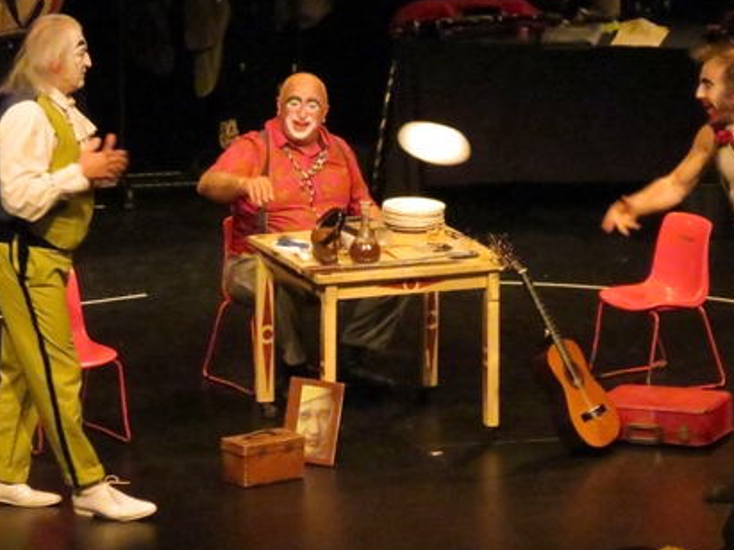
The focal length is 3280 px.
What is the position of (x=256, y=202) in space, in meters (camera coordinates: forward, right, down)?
(10.73, -0.36, -0.24)

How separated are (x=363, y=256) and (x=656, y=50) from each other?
19.5ft

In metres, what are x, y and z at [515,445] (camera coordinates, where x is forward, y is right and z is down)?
(10.59, 0.48, 0.55)

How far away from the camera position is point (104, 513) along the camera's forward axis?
30.9 ft

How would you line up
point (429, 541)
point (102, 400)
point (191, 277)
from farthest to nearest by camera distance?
1. point (191, 277)
2. point (102, 400)
3. point (429, 541)

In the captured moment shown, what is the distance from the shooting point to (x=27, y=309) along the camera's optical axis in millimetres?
9188

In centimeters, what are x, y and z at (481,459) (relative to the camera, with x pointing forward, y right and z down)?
(1037, 36, 58)

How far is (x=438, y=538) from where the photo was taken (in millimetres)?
9235

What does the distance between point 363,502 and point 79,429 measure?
906 millimetres

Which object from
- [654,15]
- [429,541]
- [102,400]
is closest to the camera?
[429,541]

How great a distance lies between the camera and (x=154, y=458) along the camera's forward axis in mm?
10376

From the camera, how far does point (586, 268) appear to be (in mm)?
14720

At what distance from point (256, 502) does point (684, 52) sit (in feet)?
22.4

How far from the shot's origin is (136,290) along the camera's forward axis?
14.1 m

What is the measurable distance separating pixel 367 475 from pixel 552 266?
480 cm

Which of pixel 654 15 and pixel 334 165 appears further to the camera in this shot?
pixel 654 15

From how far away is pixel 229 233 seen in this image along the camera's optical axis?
11.7m

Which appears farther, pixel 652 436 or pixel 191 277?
pixel 191 277

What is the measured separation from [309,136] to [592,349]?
5.68 feet

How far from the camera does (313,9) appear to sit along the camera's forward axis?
55.5 ft

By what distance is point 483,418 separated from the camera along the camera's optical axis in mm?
11018

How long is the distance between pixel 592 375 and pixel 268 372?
1.10 meters

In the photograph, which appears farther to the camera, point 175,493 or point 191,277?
point 191,277
